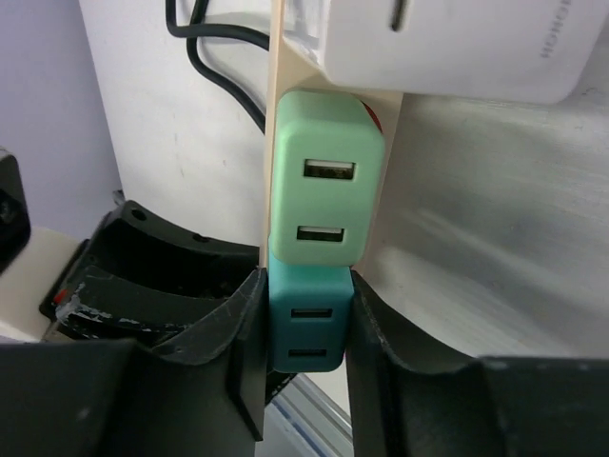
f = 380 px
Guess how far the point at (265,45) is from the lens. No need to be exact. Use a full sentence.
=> Seen from the camera, the point at (265,45) lies at a depth of 203 mm.
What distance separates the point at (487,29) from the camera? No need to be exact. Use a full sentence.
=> The range from the camera to the point at (487,29) is 72 mm.
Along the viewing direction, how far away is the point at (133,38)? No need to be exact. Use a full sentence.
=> The estimated depth of the point at (133,38) from the camera is 370 mm.
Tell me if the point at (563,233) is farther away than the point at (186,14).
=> No
